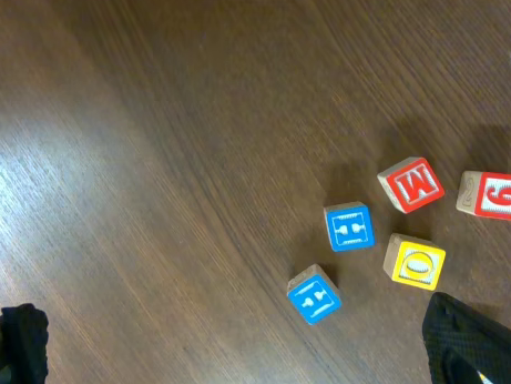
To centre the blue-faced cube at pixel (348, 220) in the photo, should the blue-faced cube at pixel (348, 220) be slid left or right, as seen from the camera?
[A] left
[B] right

[A] left

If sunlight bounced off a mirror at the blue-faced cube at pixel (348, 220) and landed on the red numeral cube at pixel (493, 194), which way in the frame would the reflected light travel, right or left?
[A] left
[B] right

[B] right

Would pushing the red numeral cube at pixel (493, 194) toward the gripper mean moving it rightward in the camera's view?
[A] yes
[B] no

[B] no

